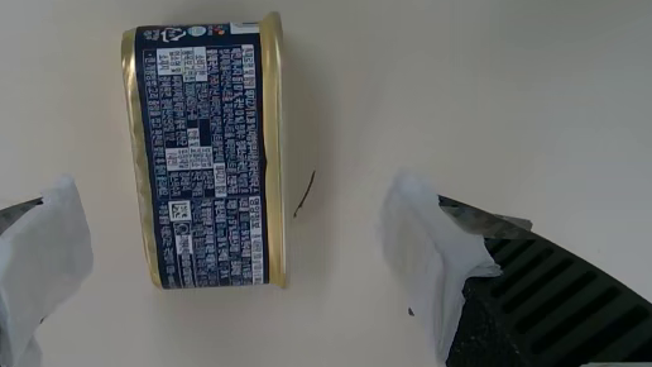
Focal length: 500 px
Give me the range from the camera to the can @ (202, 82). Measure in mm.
158 millimetres.
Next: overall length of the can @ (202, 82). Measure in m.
0.090 metres.
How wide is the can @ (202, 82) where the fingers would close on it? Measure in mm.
49 millimetres.
